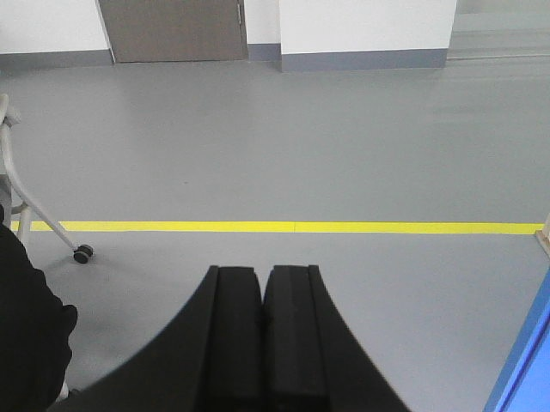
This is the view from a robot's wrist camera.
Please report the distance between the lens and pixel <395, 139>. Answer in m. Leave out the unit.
1.892

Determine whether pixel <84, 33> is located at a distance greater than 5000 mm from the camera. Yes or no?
No.

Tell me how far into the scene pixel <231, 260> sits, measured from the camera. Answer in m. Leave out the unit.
1.347

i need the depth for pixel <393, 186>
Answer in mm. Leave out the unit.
1612

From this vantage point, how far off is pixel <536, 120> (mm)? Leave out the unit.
1939

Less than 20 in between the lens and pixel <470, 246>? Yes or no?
No.

